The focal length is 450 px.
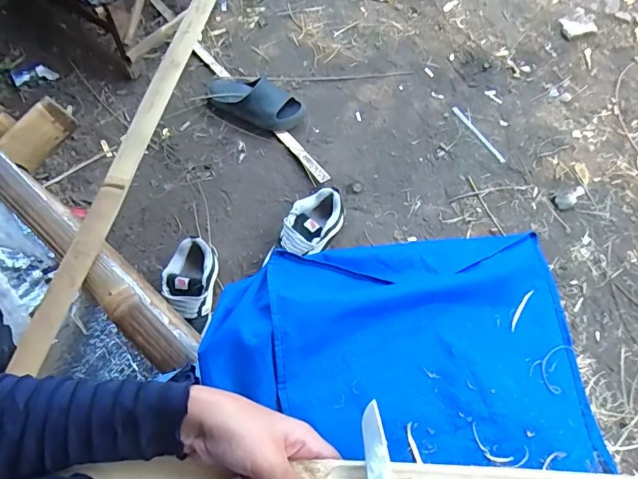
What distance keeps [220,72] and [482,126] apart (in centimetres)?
79.4

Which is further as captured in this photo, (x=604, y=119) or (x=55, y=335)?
(x=604, y=119)

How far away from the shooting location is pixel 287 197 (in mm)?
1190

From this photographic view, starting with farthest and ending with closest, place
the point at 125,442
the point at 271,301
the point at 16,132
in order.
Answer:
the point at 16,132 > the point at 271,301 > the point at 125,442

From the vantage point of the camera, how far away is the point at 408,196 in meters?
1.209

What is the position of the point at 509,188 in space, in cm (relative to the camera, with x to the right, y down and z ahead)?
(51.0, -13.7, 120.6)

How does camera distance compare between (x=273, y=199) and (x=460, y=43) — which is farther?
(x=460, y=43)

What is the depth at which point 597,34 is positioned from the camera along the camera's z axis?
1377 millimetres

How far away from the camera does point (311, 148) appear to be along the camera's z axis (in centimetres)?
125.7

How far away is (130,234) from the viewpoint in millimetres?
1159

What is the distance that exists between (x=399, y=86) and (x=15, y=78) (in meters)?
1.110

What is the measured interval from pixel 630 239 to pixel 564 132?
338mm

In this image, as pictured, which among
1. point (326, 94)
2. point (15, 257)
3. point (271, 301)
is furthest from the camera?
point (326, 94)

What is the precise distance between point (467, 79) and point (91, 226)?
3.846 feet

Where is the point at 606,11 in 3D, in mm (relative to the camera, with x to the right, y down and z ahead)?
(894, -710, 1401)

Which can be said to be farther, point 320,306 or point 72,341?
point 72,341

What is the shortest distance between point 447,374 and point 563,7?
145.3 cm

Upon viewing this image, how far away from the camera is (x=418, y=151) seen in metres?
1.267

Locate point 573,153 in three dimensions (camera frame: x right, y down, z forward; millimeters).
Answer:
(700, -237, 1236)

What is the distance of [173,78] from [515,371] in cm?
57.8

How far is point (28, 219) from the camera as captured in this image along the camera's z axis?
605 mm

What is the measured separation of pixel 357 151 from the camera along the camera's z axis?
4.120ft

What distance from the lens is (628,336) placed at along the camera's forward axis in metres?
1.068
